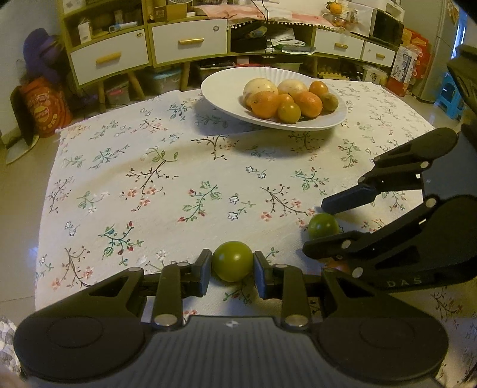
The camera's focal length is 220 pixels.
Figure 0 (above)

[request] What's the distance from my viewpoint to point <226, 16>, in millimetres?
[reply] I'd say 778mm.
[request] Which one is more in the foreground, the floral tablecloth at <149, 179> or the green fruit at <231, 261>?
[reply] the green fruit
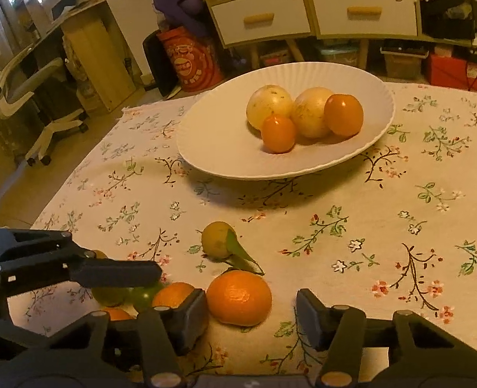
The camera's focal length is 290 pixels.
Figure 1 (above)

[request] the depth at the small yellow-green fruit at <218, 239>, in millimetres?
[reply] Somewhere near 201mm.
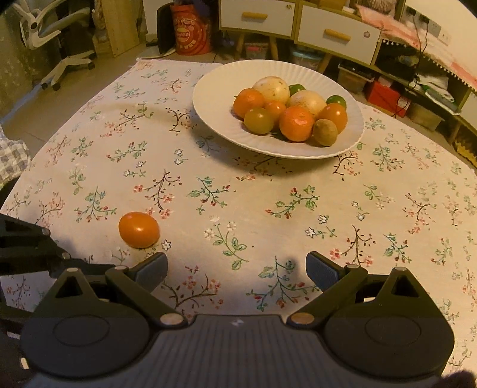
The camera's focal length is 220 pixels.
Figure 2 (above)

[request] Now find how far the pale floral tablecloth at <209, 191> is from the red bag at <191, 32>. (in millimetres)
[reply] It comes to 1258mm.
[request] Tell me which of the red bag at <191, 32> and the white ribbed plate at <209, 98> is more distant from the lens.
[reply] Probably the red bag.
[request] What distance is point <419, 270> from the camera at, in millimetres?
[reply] It's 163mm away.
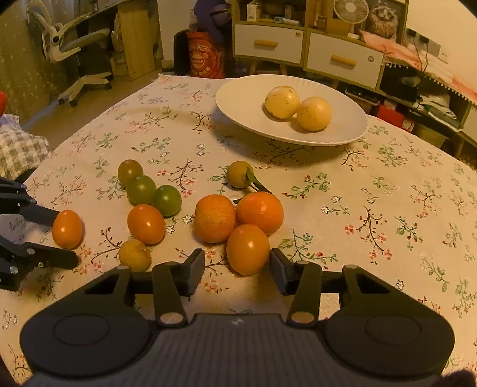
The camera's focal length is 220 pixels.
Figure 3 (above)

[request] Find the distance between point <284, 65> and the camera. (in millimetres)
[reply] Its depth is about 995mm.
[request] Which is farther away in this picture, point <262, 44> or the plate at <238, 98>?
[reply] Point <262, 44> is further.
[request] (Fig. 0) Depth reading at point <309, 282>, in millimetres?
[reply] 92mm.
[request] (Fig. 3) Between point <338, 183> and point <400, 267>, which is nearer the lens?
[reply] Point <400, 267> is closest.
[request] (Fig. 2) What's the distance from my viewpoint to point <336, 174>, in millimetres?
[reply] 222mm.
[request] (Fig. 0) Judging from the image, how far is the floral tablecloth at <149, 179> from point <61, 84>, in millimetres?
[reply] Estimated: 1165mm.
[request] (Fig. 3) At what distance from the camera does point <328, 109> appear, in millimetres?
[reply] That's 253mm.
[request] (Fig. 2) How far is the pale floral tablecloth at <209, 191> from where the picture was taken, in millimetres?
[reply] 218mm or so.
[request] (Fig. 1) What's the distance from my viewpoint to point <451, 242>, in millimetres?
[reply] Close to 153mm.
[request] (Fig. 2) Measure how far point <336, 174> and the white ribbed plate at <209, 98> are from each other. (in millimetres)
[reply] My estimate is 171mm.
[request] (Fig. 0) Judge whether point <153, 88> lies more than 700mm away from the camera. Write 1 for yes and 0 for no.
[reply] 1
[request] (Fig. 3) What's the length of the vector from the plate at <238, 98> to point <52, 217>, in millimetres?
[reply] About 284mm, straight-line.
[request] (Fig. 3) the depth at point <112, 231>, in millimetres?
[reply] Depth: 185mm.
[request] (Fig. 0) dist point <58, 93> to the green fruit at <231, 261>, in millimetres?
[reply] It comes to 1277mm.
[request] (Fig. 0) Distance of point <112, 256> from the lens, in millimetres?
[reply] About 167mm.
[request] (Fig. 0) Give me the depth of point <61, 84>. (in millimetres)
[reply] Somewhere near 783mm.
